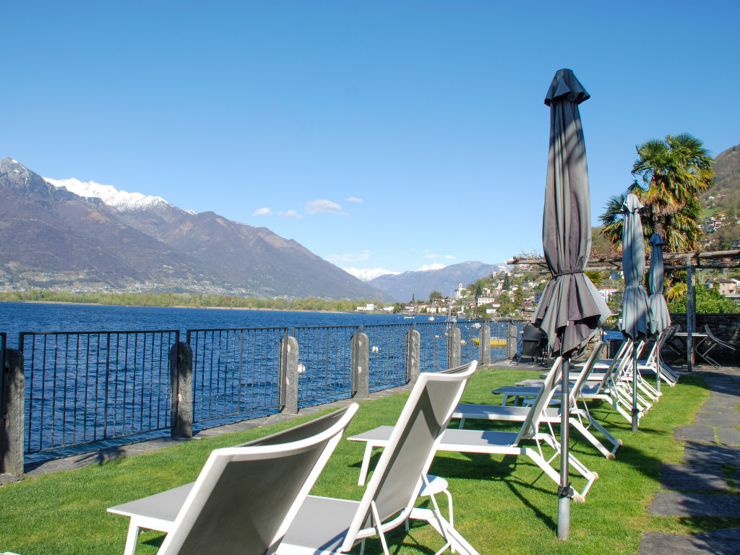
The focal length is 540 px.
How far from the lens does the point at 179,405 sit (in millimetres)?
5953

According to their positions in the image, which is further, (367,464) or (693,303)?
(693,303)

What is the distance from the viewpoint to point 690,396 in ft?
31.0

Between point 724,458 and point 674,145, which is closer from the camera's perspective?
point 724,458

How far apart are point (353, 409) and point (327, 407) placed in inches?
252

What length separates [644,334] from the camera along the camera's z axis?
712 centimetres

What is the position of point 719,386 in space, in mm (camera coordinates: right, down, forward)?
(7017, 2184, 10852)

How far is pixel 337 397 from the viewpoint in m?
10.3

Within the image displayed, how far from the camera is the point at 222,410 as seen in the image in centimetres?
1289

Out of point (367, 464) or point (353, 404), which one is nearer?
point (353, 404)

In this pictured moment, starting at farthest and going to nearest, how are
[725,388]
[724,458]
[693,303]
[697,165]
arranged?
[697,165] → [693,303] → [725,388] → [724,458]

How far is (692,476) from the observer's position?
4.64m

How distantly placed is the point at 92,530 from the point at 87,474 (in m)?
1.35

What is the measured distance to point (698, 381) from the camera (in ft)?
38.2

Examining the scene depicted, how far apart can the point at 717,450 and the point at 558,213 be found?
3557mm

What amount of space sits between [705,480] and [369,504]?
12.1 feet

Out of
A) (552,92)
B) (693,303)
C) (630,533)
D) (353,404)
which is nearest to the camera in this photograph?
(353,404)

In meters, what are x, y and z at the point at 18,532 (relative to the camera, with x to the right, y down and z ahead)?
(-2.15, 1.56, 3.31)

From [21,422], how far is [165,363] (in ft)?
62.0

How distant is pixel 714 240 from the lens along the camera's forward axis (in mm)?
62531

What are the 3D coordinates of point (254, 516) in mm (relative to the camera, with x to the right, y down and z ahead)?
(-353, 726, 1643)

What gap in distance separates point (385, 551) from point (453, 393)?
2.58 feet

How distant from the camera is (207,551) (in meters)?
1.52
